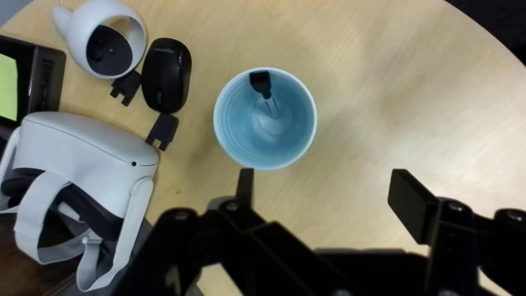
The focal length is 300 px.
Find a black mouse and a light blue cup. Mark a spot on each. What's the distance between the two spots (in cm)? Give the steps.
Black mouse: at (167, 68), depth ≈ 37.8 cm
Light blue cup: at (265, 142), depth ≈ 38.6 cm
Difference in the image plane ≈ 15.4 cm
Depth difference = 38.6 - 37.8 = 0.8 cm
Total distance = √(difference in the image plane² + depth difference²) = √(15.4² + 0.8²) = 15.4 cm
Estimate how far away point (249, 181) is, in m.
0.143
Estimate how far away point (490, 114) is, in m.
0.362
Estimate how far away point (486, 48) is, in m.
0.354
